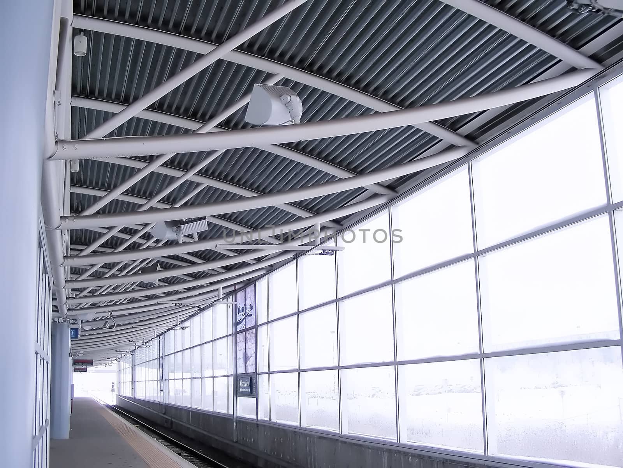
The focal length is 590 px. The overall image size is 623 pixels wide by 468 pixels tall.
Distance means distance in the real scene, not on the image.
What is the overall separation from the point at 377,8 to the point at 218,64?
9.87ft

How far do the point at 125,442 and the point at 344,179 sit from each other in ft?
50.9

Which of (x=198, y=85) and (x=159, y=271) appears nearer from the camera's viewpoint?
(x=198, y=85)

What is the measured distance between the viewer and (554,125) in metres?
10.1

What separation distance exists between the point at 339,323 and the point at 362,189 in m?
4.23

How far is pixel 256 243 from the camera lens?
19953 mm

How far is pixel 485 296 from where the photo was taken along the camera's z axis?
446 inches

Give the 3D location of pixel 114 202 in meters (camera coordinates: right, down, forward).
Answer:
(-5.80, -0.93, 17.39)

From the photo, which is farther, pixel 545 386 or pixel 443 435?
pixel 443 435

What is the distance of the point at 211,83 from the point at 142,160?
3.58 meters

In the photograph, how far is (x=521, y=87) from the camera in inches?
346

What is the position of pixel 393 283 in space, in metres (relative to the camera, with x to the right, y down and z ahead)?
(2.00, 1.21, 14.48)

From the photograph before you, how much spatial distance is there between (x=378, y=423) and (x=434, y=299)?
417 centimetres

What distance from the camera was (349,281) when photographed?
57.0ft

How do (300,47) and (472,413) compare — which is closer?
(300,47)

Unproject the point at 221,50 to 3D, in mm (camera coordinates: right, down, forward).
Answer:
(-1222, -2484, 8023)

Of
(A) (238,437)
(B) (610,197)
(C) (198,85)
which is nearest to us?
(B) (610,197)

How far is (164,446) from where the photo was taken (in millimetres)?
20547

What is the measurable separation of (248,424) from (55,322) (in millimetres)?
11538

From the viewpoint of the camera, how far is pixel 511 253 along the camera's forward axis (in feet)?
35.9

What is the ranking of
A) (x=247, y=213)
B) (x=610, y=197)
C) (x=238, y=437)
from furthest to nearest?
(x=238, y=437)
(x=247, y=213)
(x=610, y=197)

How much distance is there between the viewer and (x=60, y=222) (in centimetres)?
1083

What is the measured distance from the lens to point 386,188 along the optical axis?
14641 mm
